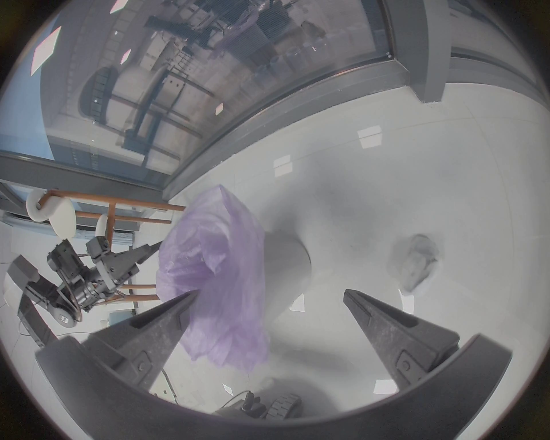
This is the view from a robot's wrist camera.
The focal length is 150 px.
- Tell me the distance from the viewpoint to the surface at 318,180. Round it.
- 36 centimetres
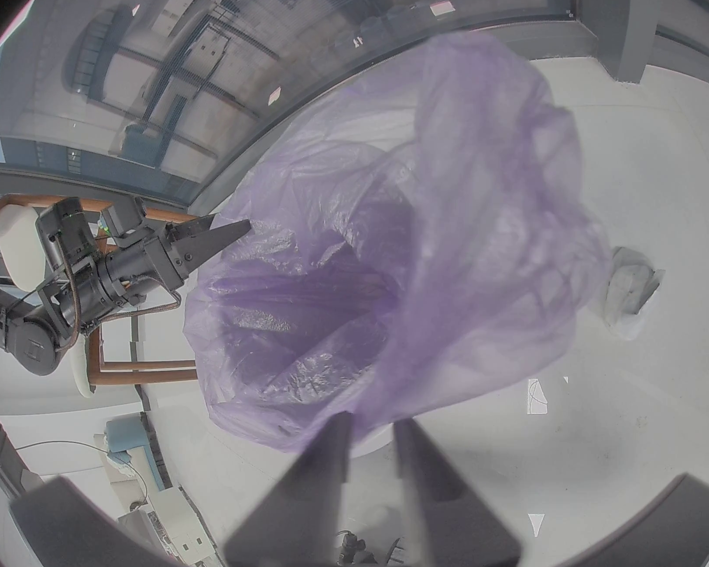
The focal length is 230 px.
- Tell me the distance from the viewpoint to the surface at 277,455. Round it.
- 52 centimetres
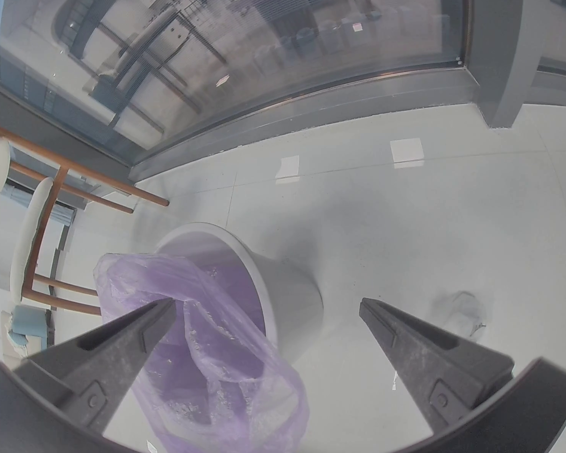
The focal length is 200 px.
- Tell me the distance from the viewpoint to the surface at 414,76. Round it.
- 32 centimetres
